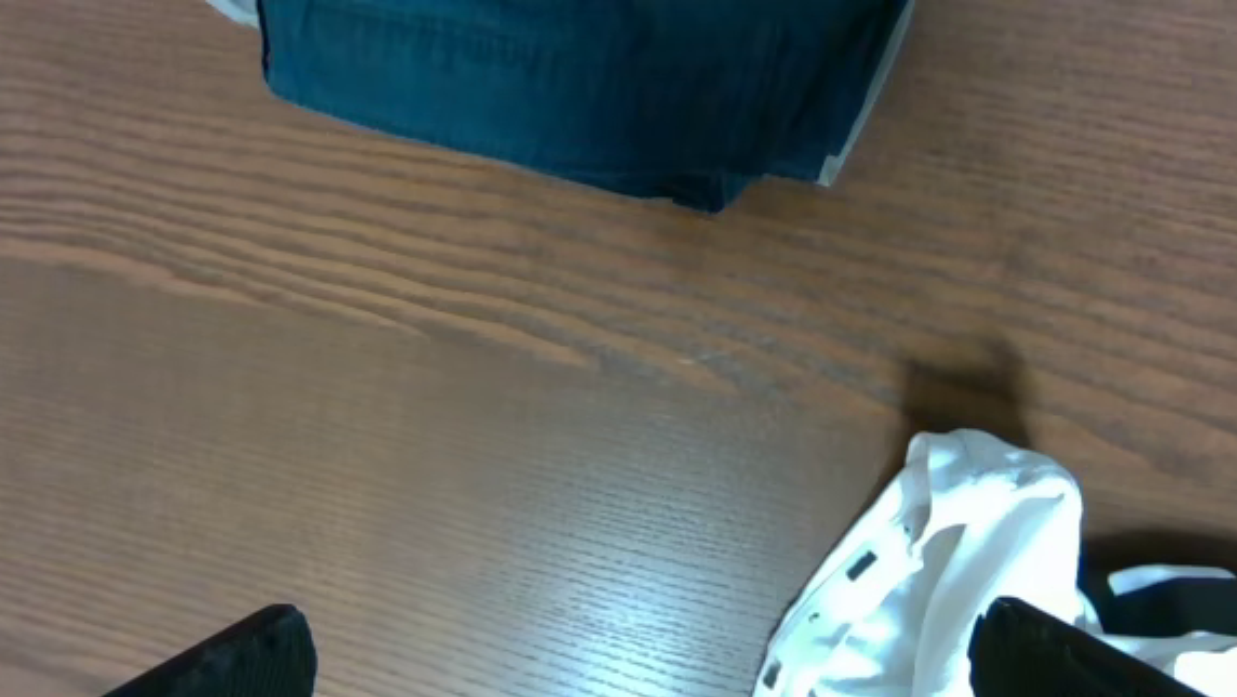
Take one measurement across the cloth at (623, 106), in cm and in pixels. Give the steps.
Real span ≈ 21.4 cm
Endpoints: (299, 106), (870, 106)
Span in the image = 870 − 299 = 571 px
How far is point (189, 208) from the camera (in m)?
0.321
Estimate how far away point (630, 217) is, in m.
0.295
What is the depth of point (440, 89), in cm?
24.2
